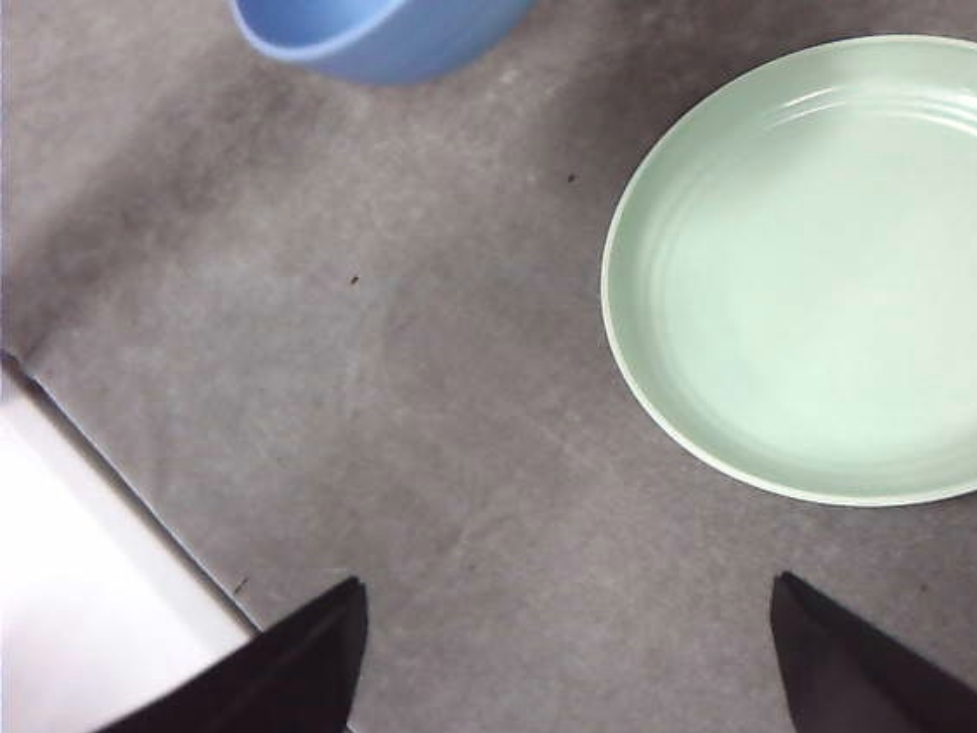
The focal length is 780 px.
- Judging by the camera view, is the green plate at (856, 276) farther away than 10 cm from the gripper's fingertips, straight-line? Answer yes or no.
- yes
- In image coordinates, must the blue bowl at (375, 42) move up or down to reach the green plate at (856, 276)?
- down
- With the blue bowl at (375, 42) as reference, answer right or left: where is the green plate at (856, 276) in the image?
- right
